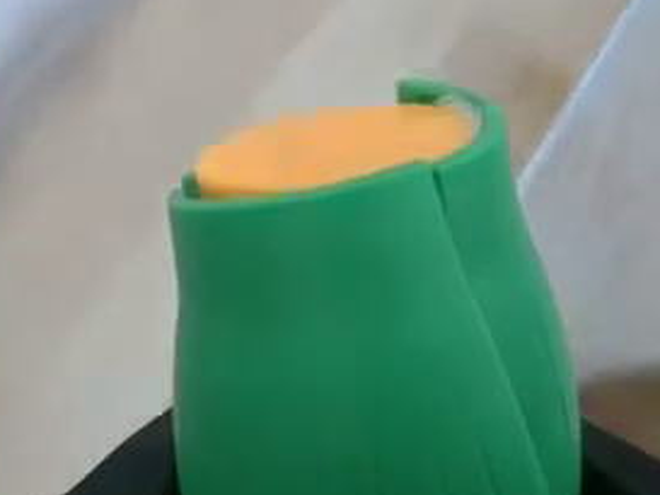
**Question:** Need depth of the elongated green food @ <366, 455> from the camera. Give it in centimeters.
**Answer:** 6.3cm.

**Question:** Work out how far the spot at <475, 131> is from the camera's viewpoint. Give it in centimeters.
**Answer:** 7.2cm.

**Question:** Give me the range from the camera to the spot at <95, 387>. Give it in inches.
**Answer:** 9.9in.

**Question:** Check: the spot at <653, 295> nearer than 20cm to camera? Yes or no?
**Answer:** No.

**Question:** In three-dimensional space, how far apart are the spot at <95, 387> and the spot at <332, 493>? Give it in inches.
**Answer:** 8.1in.

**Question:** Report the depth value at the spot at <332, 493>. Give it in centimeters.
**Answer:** 6.4cm.

